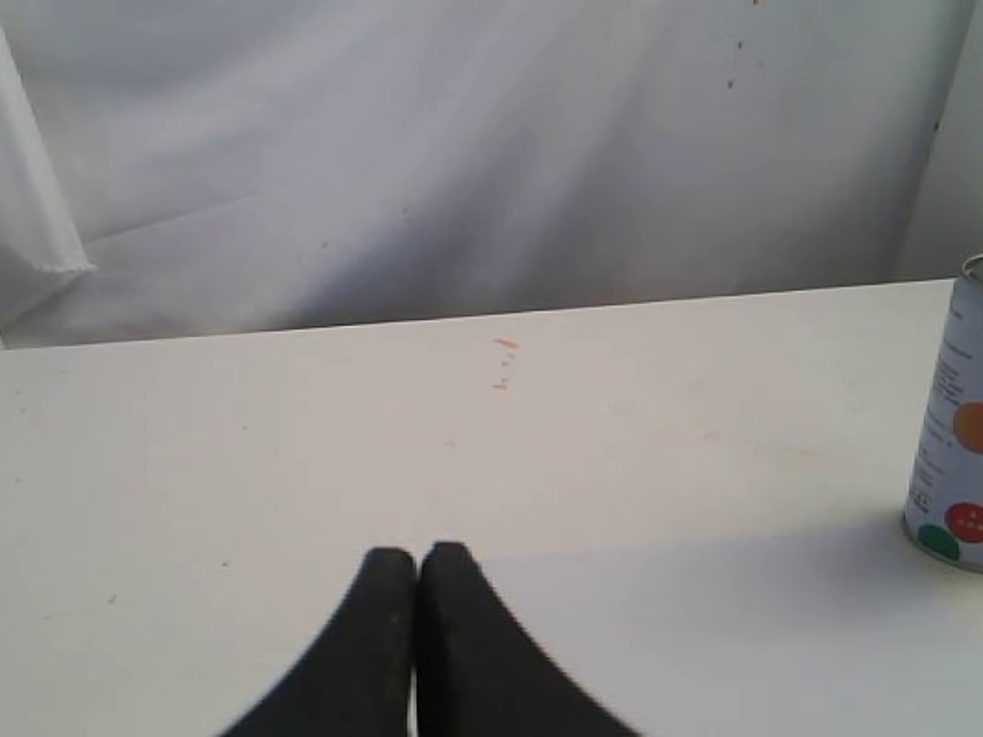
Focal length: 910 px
Prompt: How big is the sideways gap from the hand to the can seen at <954, 517>, and which way in cm? Return JSON. Positive means right.
Response: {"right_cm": 24.3}

Prompt: How far away along the pointing direction is the can seen at <954, 517> from the gripper fingertips in cm? Return JSON.
Response: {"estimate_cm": 26.9}

